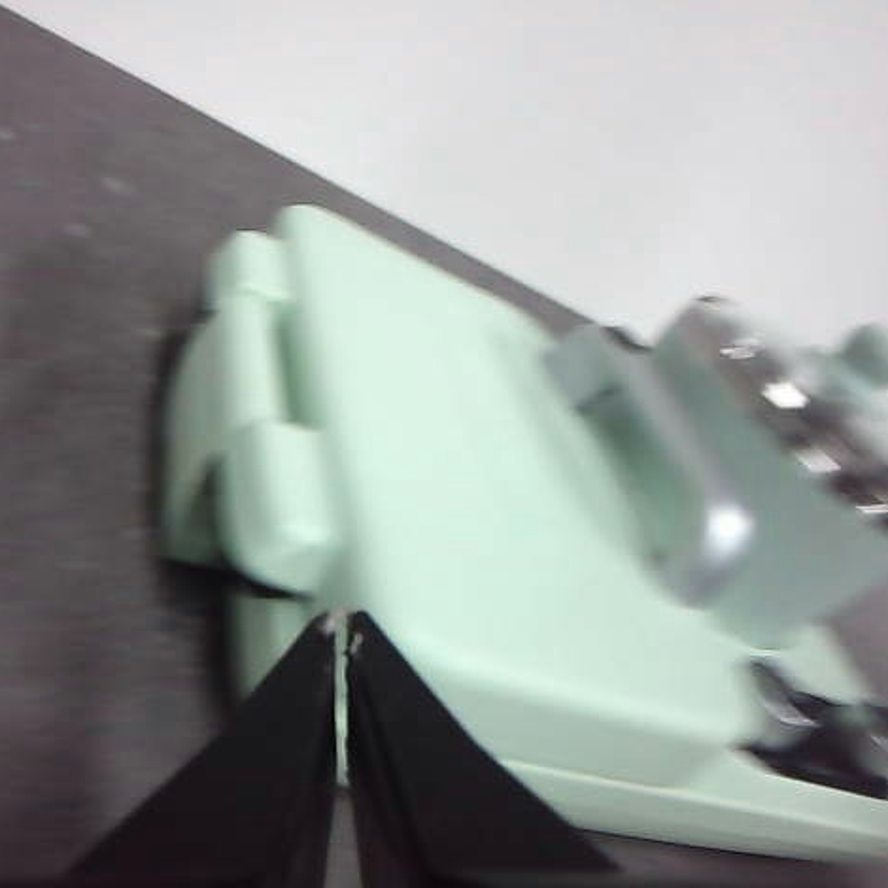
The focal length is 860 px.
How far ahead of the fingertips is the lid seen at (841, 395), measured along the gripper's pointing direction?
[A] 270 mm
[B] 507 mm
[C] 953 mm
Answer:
[A]
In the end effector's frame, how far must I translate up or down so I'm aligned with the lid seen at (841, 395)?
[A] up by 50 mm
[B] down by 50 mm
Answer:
[B]
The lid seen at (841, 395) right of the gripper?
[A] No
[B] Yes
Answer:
[B]
